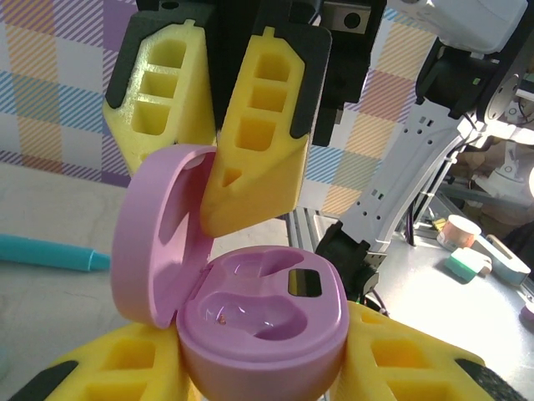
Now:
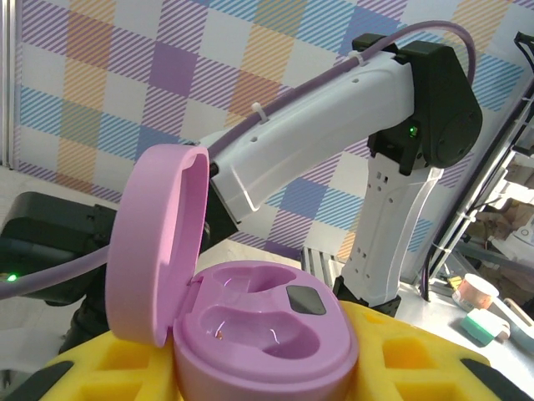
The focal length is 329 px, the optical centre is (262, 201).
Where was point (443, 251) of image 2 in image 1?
[426, 195]
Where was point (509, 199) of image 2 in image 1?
[489, 137]
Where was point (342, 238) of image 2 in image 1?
[326, 192]
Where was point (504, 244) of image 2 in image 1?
[487, 182]
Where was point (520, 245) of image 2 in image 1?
[503, 181]
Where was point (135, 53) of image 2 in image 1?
[83, 14]
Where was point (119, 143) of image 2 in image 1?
[83, 116]
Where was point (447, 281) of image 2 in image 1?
[432, 224]
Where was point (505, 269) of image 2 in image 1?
[486, 206]
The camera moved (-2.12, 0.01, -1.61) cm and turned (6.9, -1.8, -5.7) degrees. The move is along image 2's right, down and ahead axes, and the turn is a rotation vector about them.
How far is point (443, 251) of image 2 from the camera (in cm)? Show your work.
In image 1: (426, 195)
Lens distortion: small
Corrected for the turn = (426, 195) rotated by (-6.9, 1.8, 5.7) degrees = (438, 252)
Parallax in x = 438 - 443 = -5 px, too small to triangulate
Depth ~ 74.6 cm
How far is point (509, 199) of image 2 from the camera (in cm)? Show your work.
In image 1: (489, 137)
Lens distortion: small
Corrected for the turn = (489, 137) rotated by (-6.9, 1.8, 5.7) degrees = (505, 200)
Parallax in x = 505 - 509 = -4 px, too small to triangulate
Depth ~ 69.6 cm
